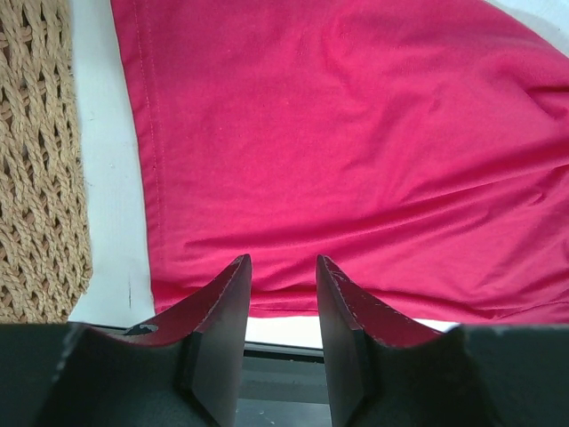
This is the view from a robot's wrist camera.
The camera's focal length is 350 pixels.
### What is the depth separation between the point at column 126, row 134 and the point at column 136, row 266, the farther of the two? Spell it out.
Four inches

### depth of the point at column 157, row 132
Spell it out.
Eleven inches

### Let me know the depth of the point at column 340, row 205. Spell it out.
Thirteen inches

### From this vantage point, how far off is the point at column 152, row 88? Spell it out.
Ten inches

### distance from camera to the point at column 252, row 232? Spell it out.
Thirteen inches

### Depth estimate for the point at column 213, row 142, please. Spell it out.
Eleven inches

